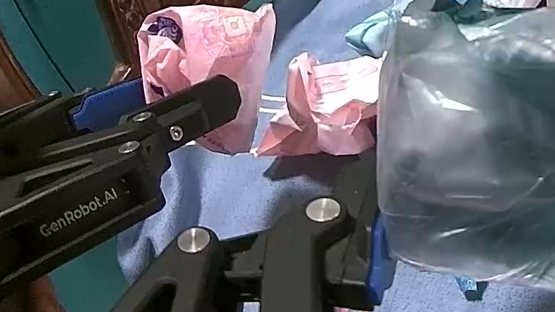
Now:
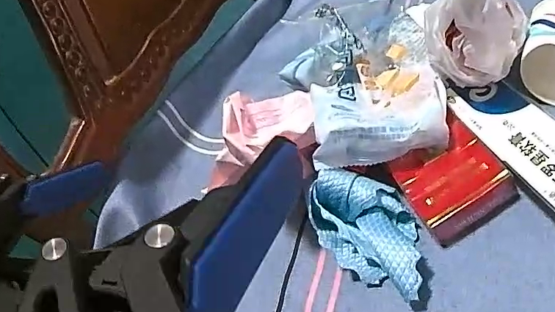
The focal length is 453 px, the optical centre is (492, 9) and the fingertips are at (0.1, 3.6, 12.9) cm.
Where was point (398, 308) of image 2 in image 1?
[451, 296]
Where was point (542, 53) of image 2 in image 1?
out of view
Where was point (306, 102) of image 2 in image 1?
[376, 69]
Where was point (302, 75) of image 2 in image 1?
[371, 39]
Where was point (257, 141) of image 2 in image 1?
[323, 107]
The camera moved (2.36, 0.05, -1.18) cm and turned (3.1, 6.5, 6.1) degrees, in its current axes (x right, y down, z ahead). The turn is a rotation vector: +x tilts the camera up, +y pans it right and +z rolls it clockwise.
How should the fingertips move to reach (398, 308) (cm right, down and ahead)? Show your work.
Same point in image 1: (451, 296)
Lens distortion: too large to triangulate
Estimated depth ≈ 20.0 cm
Right of the camera ≈ -5.0 cm
Down from the camera ≈ 16.0 cm
Offset = (right, down, depth) − fingertips = (-5.0, 16.0, 20.0) − (0.1, 3.6, 12.9) = (-5.1, 12.4, 7.1) cm
Between the fingers? no
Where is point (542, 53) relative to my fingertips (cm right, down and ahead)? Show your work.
Same point in image 1: out of view, so can't triangulate
Estimated depth ≈ 28.6 cm
Right of the camera = (x − centre x) × depth ÷ focal length = (542 − 492) × 28.6 ÷ 453 = 3.2 cm
Down from the camera = (y − centre y) × depth ÷ focal length = (53 − 9) × 28.6 ÷ 453 = 2.8 cm
Offset = (right, down, depth) − fingertips = (3.2, 2.8, 28.6) − (0.1, 3.6, 12.9) = (3.1, -0.8, 15.7) cm
Between the fingers? no
